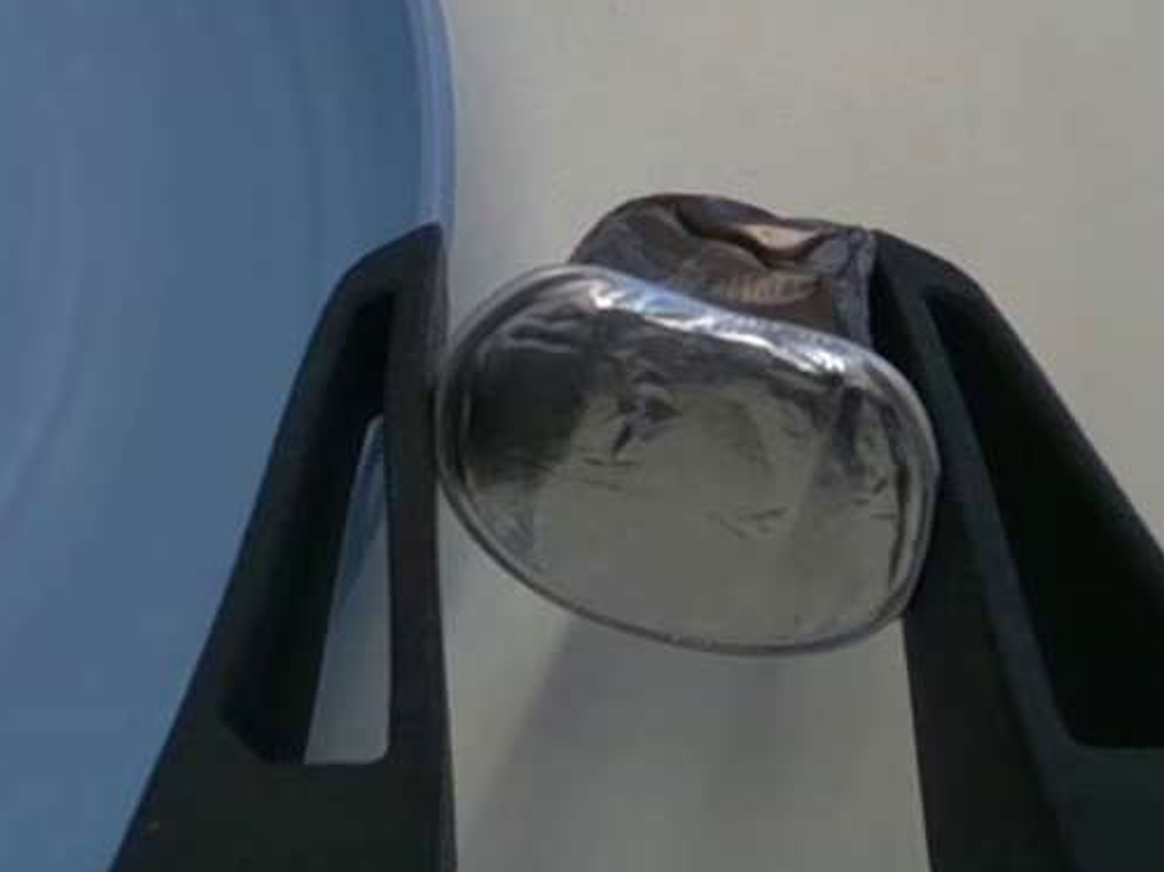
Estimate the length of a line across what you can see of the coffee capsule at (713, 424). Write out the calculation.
Real size ≈ 3.3 cm
Edges: (438, 424), (929, 424)
Size in pixels = 929 - 438 = 491 px
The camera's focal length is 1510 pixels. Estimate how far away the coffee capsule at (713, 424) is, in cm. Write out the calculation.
Distance from the camera = focal length · real size / size in pixels = 1510 · 3.3 / 491 = 10.1 cm
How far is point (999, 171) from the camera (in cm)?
17.0
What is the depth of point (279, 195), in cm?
15.7
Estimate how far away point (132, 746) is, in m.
0.137
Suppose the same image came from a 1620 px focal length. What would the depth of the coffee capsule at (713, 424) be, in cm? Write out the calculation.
Distance from the camera = focal length · real size / size in pixels = 1620 · 3.3 / 491 = 10.9 cm
